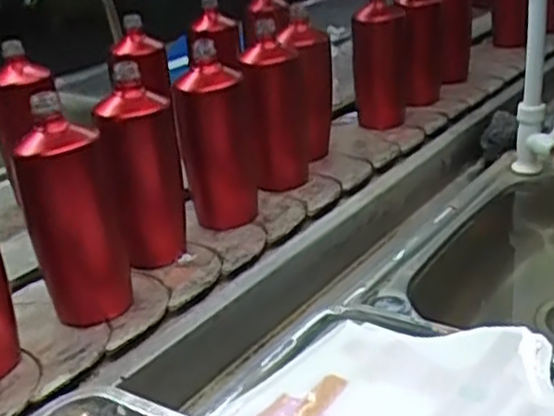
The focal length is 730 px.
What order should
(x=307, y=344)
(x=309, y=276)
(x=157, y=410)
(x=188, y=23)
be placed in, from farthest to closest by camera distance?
(x=188, y=23) → (x=309, y=276) → (x=307, y=344) → (x=157, y=410)

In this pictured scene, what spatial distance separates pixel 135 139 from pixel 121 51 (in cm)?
41.2

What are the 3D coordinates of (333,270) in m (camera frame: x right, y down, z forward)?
(0.063, 0.069, 0.805)

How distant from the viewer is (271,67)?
0.937 m

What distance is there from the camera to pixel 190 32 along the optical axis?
1248mm

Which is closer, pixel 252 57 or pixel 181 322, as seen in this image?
pixel 181 322

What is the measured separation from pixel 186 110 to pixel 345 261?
9.73 inches

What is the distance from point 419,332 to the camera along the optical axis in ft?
2.044

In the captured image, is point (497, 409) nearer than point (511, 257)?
Yes

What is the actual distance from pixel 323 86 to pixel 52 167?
484mm

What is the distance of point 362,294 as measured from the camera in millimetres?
721

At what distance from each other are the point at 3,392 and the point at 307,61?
0.599m

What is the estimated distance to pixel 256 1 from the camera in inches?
58.15

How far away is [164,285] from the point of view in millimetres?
753

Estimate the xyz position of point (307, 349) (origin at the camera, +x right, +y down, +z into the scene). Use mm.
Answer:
(26, 122, 626)

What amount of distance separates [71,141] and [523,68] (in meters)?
1.130

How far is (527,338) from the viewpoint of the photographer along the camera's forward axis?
57.7 centimetres

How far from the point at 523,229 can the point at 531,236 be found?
20mm

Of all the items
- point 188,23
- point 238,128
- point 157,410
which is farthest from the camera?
point 188,23

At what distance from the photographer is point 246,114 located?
2.972 ft

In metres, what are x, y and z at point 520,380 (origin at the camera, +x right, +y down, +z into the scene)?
(0.183, 0.130, 0.549)

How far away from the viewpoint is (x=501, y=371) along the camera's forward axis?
560 mm

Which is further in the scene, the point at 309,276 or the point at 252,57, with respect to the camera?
the point at 252,57
